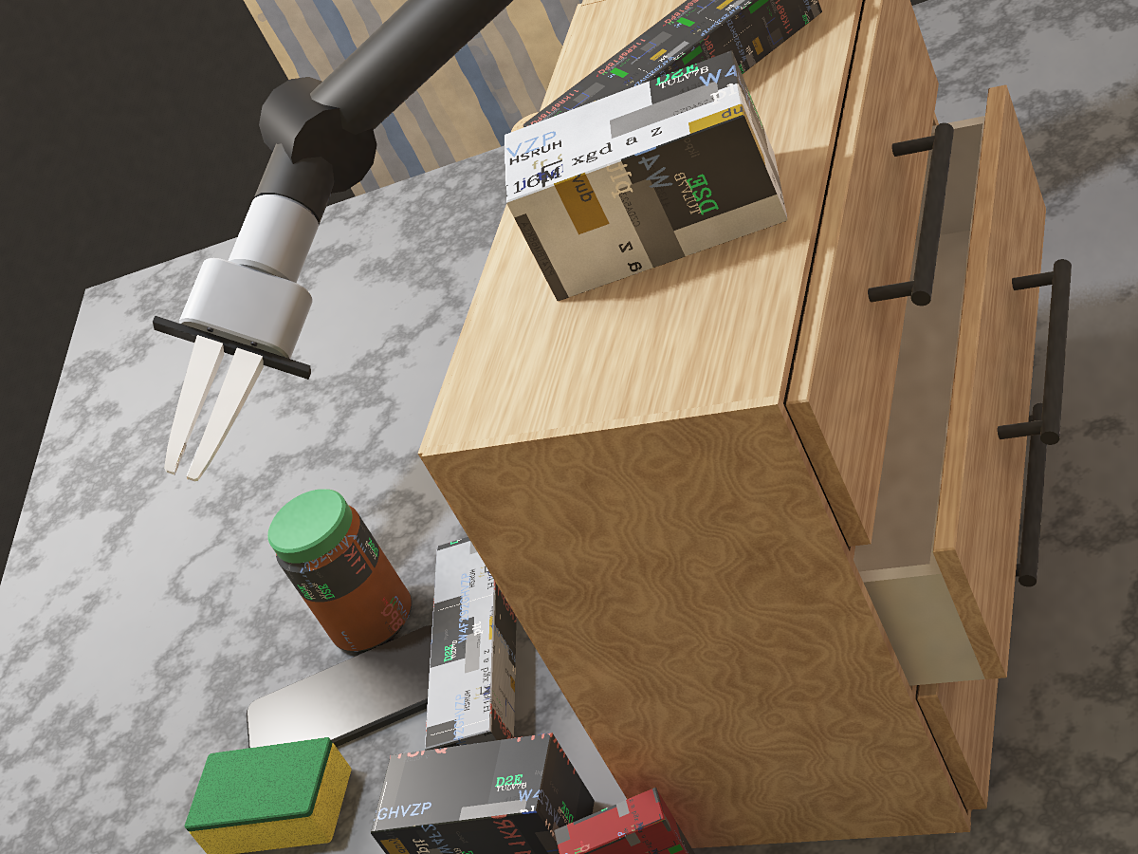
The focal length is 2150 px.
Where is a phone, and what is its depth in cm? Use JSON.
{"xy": [347, 696], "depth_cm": 155.7}
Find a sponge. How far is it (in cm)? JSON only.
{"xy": [268, 797], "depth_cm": 147.0}
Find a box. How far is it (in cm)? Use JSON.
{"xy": [643, 177], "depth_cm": 114.0}
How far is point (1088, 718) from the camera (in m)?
1.30
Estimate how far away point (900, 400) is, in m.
1.38
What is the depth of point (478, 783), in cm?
135.1
